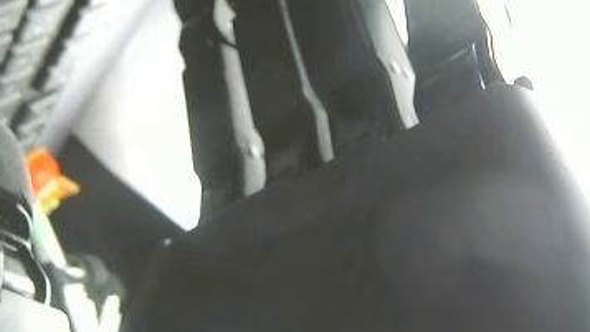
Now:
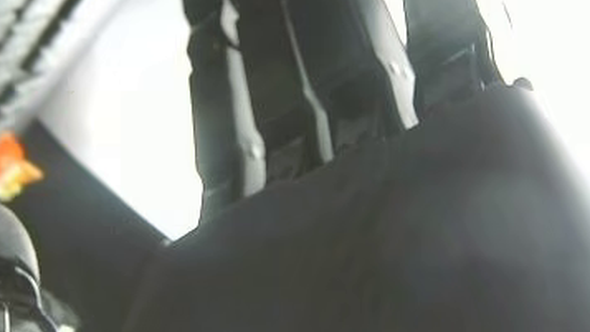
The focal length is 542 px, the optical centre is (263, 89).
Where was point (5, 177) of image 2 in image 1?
[43, 192]
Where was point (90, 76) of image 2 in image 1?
[121, 91]
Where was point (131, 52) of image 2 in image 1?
[158, 64]
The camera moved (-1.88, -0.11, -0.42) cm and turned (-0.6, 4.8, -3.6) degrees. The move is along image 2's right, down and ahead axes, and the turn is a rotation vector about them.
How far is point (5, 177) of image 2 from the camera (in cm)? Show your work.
In image 1: (43, 192)
Lens distortion: small
Without the rotation = (43, 192) rotated by (0.6, -4.8, 3.6) degrees = (-18, 174)
Disparity in x = -18 - 5 = -23 px
Pixels from centre = -18 - 263 = -281 px
Depth = (focal length · move right - pixels from centre · move ahead) / disparity = (542 · (-1.88) - (-281) · (-0.42)) / (-23) = (-1018.96 - 118.02) / (-23) = -1136.98 / (-23) = 49.4 cm
